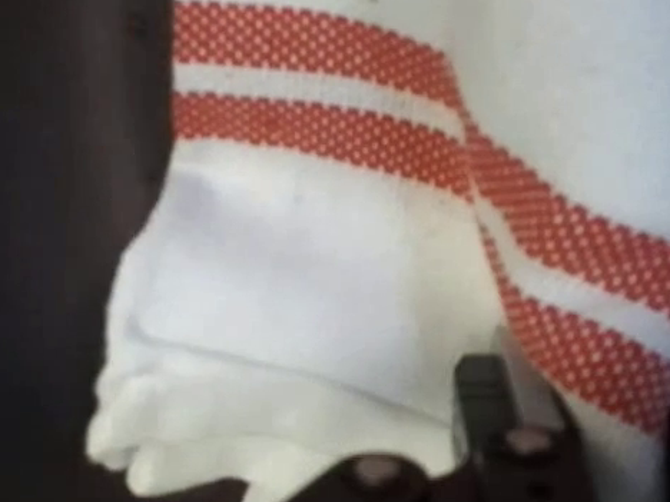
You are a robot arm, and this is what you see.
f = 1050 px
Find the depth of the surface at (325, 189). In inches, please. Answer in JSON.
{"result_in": 6.8}
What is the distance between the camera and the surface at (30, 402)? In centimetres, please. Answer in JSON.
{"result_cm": 19.0}
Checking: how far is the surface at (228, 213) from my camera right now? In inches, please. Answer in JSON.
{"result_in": 7.0}
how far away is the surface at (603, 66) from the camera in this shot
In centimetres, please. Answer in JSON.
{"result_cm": 14.1}
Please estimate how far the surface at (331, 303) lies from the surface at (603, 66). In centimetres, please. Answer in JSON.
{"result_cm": 5.9}
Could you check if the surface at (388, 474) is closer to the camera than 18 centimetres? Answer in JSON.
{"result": true}
